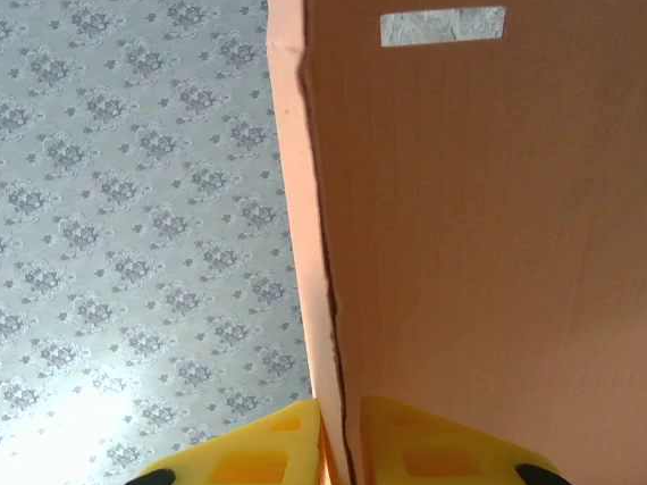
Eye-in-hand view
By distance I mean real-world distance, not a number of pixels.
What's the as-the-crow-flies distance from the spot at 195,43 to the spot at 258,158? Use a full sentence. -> Measured in 3D, the distance from the spot at 195,43 to the spot at 258,158 is 18.0cm.
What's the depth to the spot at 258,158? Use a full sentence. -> The distance from the camera to the spot at 258,158 is 65.6cm.
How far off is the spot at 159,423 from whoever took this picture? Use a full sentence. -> The spot at 159,423 has a depth from the camera of 68.9cm.
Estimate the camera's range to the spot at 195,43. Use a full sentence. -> In camera coordinates, the spot at 195,43 has a depth of 63.6cm.
